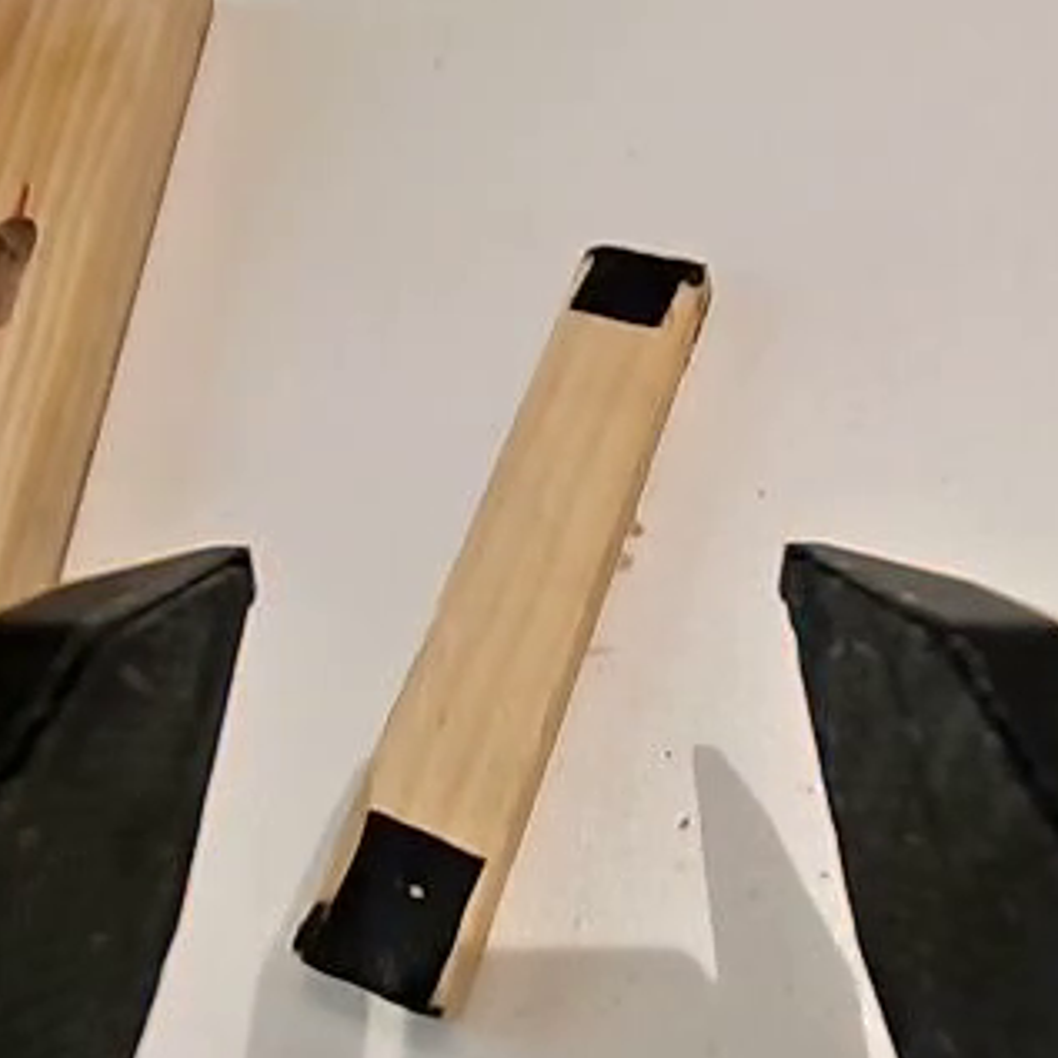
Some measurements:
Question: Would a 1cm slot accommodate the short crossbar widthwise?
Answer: No.

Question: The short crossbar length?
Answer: Roughly 13.3cm.

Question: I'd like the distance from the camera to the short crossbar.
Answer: Roughly 16.4cm.

